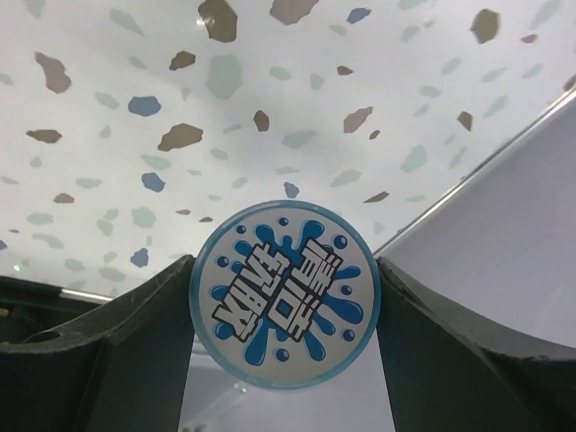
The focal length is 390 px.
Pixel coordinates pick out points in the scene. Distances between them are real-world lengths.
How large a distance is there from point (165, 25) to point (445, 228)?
27.1 cm

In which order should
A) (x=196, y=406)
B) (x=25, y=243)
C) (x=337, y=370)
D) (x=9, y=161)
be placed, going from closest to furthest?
(x=337, y=370), (x=9, y=161), (x=25, y=243), (x=196, y=406)

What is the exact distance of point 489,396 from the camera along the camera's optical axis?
0.060 metres

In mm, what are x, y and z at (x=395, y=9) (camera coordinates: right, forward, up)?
(51, 183, 99)

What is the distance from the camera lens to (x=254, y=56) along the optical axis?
18.7 centimetres

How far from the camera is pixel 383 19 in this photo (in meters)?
0.186

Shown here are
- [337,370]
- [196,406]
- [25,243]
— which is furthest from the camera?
[196,406]

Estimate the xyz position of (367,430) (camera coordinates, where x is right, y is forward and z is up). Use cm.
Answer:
(7.3, 35.4, -19.8)

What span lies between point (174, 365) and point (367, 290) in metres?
0.062

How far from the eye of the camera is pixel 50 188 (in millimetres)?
221

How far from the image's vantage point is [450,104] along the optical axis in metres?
0.230

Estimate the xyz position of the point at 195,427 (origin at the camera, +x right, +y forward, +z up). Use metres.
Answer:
(-0.131, 0.545, -0.299)

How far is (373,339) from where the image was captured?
1.230 ft

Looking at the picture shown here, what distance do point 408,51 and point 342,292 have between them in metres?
0.142

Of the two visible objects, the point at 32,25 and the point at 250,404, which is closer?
the point at 32,25

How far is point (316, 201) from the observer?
0.269 meters

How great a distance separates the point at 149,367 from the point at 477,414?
0.069 metres

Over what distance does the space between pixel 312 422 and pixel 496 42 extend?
1.261 feet

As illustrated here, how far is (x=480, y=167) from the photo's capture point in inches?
10.88

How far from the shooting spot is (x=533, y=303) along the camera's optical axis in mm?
274

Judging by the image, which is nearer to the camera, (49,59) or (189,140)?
(49,59)

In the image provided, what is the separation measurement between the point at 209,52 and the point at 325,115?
73 millimetres

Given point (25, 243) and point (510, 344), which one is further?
point (25, 243)
